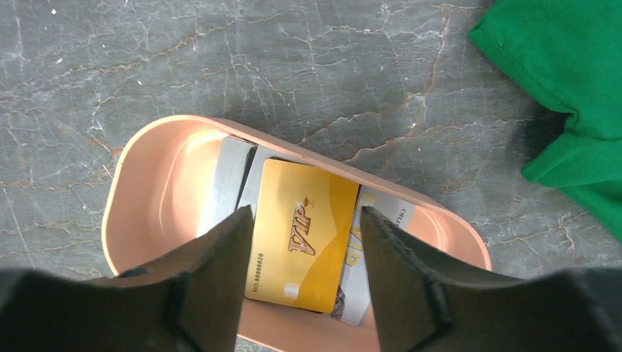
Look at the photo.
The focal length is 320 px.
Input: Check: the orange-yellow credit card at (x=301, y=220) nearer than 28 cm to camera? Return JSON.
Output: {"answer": true}
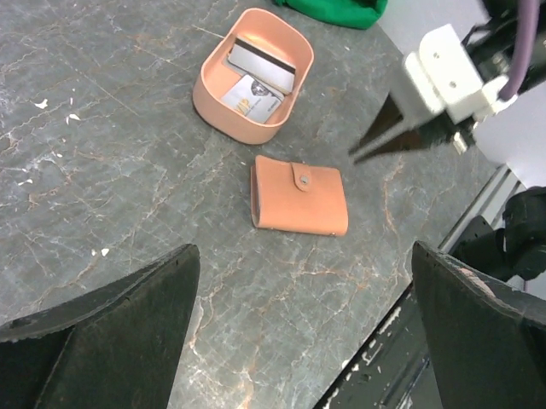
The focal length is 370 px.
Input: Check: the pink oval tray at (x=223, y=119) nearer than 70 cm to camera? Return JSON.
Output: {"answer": true}
